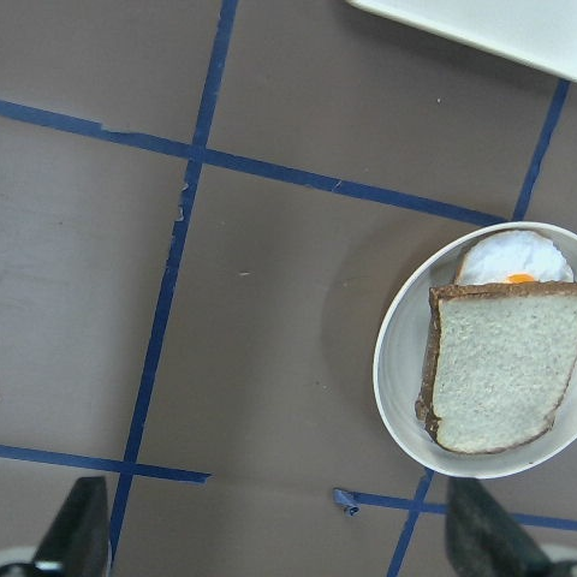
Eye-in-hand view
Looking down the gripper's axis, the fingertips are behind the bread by 226 millimetres.
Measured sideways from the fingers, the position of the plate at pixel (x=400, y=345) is 113 millimetres right.
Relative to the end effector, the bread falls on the right.
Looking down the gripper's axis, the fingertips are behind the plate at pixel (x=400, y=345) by 256 millimetres.
